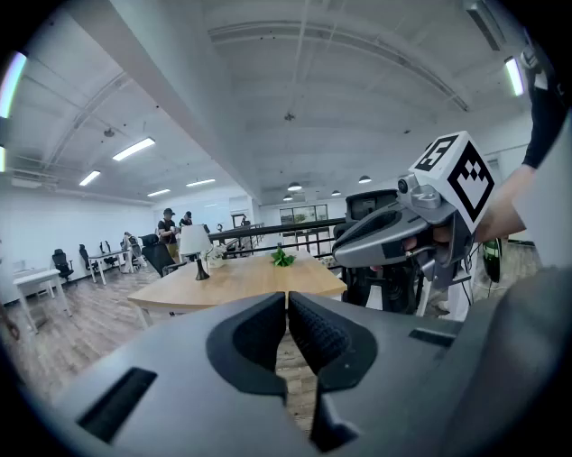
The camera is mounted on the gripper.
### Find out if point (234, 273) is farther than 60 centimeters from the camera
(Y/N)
Y.

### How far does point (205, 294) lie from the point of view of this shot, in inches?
Roughly 24.8 inches.

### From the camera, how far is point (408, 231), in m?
Roughly 0.117 meters.

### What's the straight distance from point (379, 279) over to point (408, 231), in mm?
Roughly 765 millimeters.

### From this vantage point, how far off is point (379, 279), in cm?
Roughly 68.3 centimeters.

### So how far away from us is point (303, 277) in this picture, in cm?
Roughly 75.9 centimeters.

